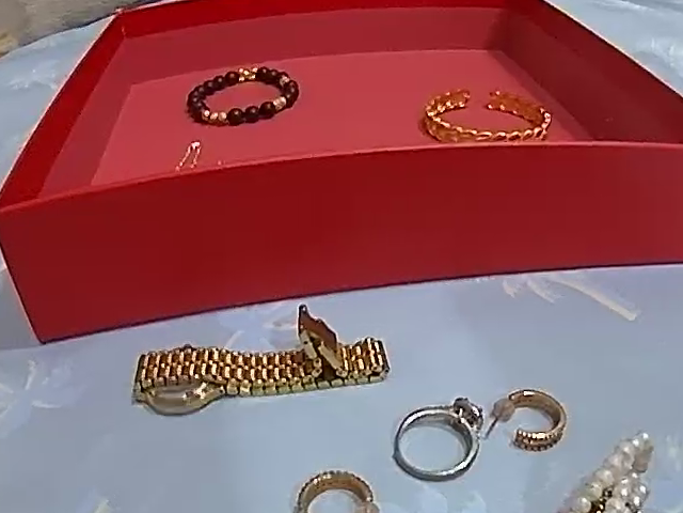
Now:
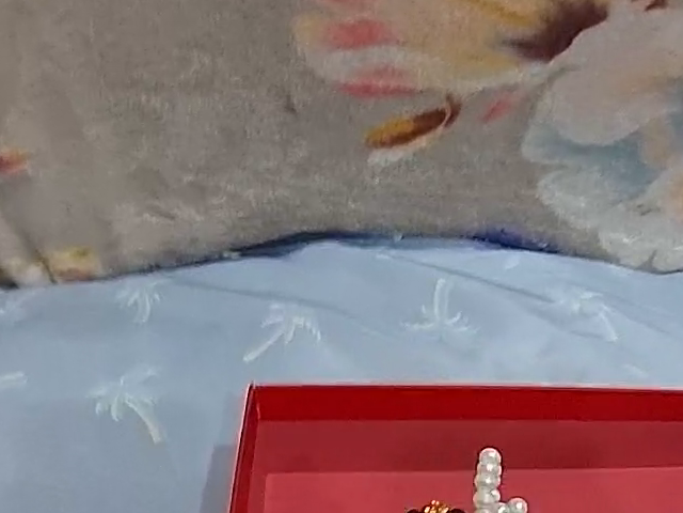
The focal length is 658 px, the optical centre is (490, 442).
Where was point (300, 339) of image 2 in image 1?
hidden
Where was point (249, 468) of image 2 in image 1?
[113, 47]
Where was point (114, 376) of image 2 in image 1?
[27, 72]
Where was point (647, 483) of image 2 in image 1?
[421, 54]
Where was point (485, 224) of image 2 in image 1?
out of view
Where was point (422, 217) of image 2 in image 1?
out of view
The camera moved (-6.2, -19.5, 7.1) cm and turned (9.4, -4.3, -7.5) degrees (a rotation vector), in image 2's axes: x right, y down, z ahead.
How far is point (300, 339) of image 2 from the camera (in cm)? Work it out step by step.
Same point in image 1: hidden, so can't triangulate
Estimated depth ≈ 32.6 cm
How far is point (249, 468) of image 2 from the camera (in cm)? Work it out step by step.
Same point in image 1: (113, 47)
Lens distortion: too large to triangulate
Estimated depth ≈ 23.3 cm
